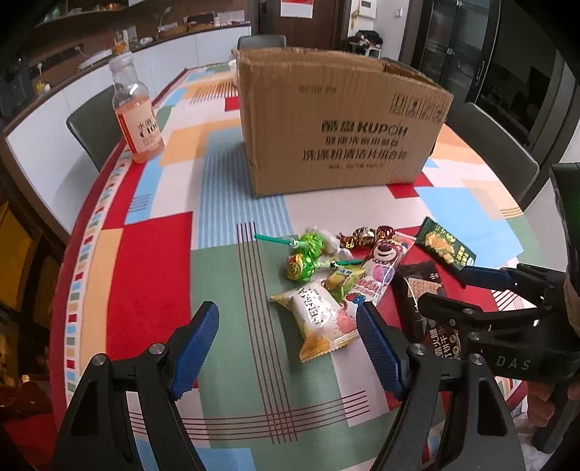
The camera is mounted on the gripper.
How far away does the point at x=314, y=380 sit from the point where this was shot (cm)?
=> 15.0 cm
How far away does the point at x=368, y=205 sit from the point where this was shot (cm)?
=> 25.2 cm
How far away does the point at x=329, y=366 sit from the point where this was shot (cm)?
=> 15.7 cm
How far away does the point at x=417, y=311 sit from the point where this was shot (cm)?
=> 16.6 cm
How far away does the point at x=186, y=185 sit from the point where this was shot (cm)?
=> 26.4 cm
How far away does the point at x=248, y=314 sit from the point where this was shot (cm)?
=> 17.9 cm
